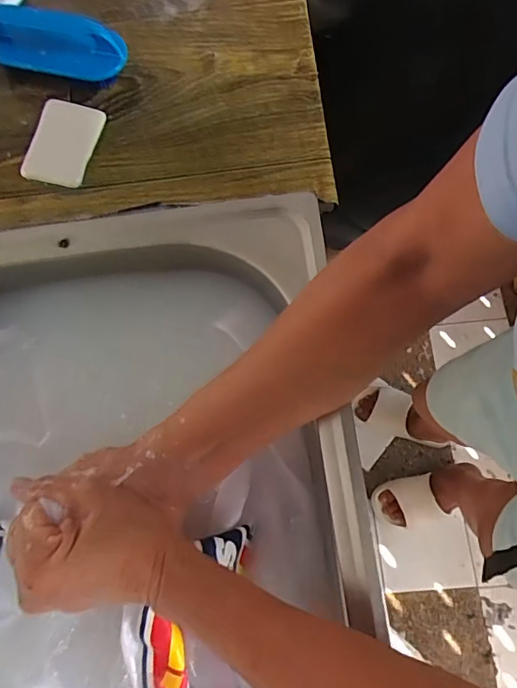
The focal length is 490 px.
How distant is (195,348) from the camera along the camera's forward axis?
0.43m

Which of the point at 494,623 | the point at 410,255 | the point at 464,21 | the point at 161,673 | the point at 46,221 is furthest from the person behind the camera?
the point at 494,623

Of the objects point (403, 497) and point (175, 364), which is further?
point (403, 497)

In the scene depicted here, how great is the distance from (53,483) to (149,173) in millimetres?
256

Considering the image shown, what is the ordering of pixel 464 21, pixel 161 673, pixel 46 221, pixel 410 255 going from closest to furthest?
pixel 410 255
pixel 161 673
pixel 46 221
pixel 464 21

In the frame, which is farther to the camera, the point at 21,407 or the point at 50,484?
the point at 21,407

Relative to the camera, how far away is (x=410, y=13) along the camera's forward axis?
856 millimetres

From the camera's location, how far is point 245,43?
439mm

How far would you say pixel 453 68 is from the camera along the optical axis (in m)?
0.95

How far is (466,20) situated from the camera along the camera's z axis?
0.86m

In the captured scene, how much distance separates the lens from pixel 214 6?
1.497 feet

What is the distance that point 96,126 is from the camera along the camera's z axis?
16.36 inches

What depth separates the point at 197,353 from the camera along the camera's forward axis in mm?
424

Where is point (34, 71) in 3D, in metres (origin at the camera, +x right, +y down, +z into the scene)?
(-0.193, -0.235, 0.418)

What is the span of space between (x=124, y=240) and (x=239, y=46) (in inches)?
8.28

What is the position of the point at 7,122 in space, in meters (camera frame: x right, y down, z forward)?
(-0.229, -0.202, 0.442)

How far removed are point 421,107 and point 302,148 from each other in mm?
778

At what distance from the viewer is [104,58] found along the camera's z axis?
409 millimetres

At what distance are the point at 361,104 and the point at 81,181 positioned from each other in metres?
0.85

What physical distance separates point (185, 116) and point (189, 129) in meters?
0.01

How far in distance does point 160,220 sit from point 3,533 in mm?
277

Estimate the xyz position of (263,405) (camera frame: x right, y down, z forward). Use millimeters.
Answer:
(3, 39, 309)

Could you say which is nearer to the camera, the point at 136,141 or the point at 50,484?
the point at 50,484
